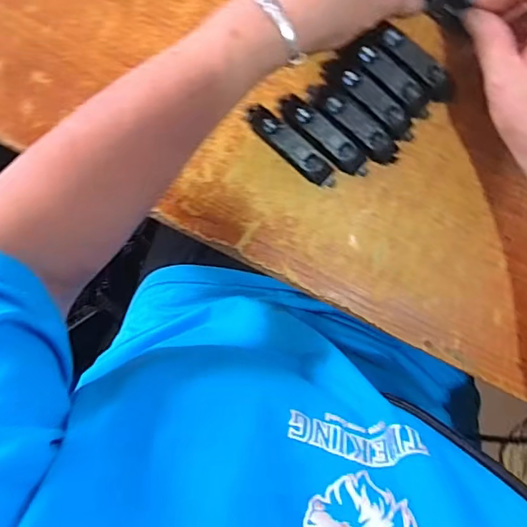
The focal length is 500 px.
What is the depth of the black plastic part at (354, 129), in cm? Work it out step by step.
Opposite edges: (318, 87), (394, 160)
True span ≈ 7.7 cm
Span in pixels = √((394 − 318)² + (160 − 87)²) = 105 px
Distance from the camera = focal length × true span / span in pixels = 500 × 7.7 / 105 = 36.7 cm
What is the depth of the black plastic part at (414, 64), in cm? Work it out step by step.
Opposite edges: (381, 25), (451, 97)
True span ≈ 7.2 cm
Span in pixels = √((451 − 381)² + (97 − 25)²) = 100 px
Distance from the camera = focal length × true span / span in pixels = 500 × 7.2 / 100 = 36.0 cm
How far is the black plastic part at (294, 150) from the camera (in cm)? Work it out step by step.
Opposite edges: (248, 108), (332, 183)
True span ≈ 8.2 cm
Span in pixels = √((332 − 248)² + (183 − 108)²) = 113 px
Distance from the camera = focal length × true span / span in pixels = 500 × 8.2 / 113 = 36.3 cm
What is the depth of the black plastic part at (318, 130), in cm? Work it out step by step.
Opposite edges: (283, 99), (361, 169)
True span ≈ 7.6 cm
Span in pixels = √((361 − 283)² + (169 − 99)²) = 105 px
Distance from the camera = focal length × true span / span in pixels = 500 × 7.6 / 105 = 36.2 cm
